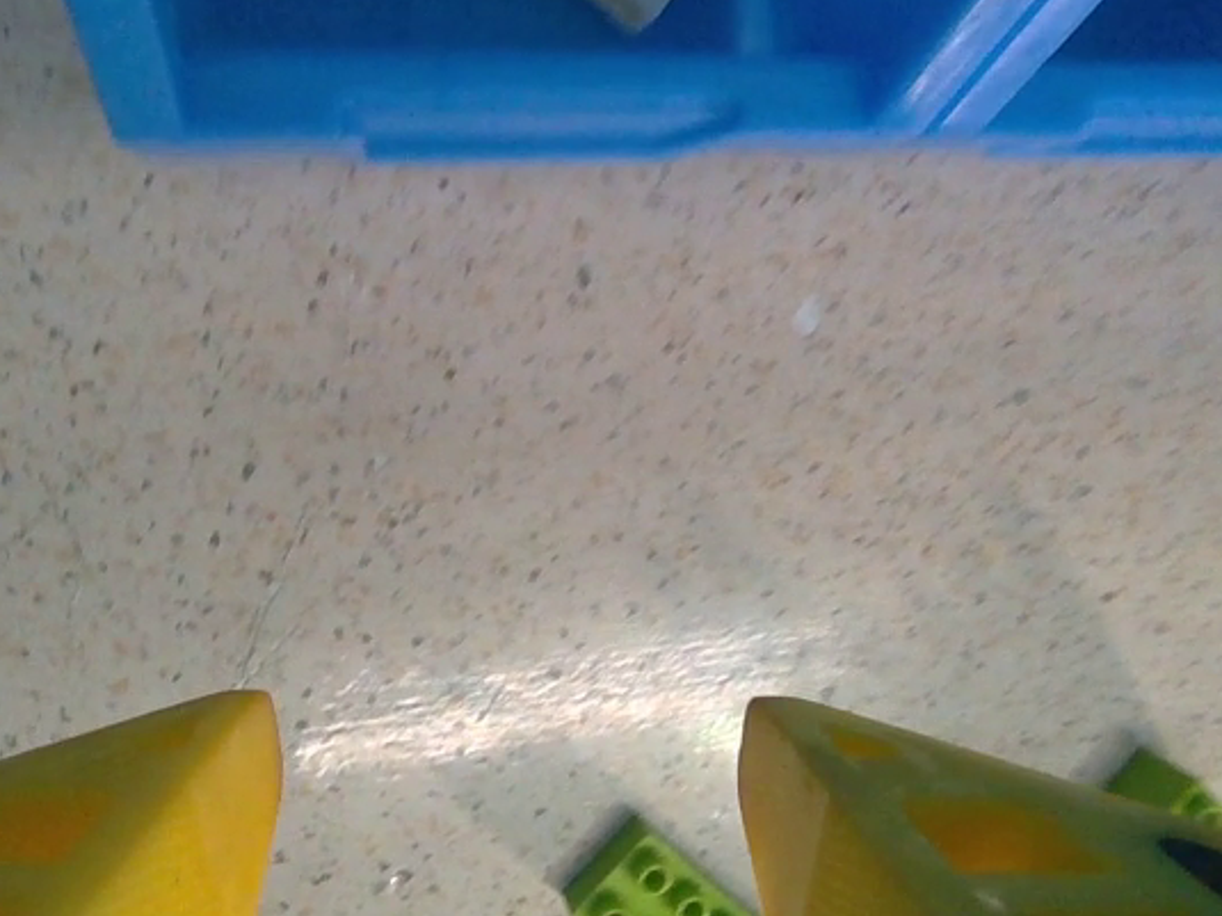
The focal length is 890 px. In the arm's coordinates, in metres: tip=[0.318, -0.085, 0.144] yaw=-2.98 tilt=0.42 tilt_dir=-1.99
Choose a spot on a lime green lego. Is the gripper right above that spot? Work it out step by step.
Lime green lego: pixel (640, 896)
Spot straight below the gripper: (385, 490)
Gap right in the image: about 0.067 m
Gap up in the image: about -0.116 m
Image right, in the arm's axes = (cos(yaw), sin(yaw)) = (cos(-2.98), sin(-2.98)) = (-0.987, -0.161)
Image up, in the arm's axes = (-sin(yaw), cos(yaw)) = (0.161, -0.987)
Move = gap right * image right + gap up * image up = 0.067 * (-0.987, -0.161) + (-0.116) * (0.161, -0.987) = (-0.085, 0.104) m
Goal = tip + move = (0.318, -0.085) + (-0.085, 0.104) = (0.233, 0.019) m
Length of the move = sqrt((-0.085)^2 + 0.104^2) = 0.134 m
Lined up (within 0.02 m)? 0.134 >= 0.02, so no
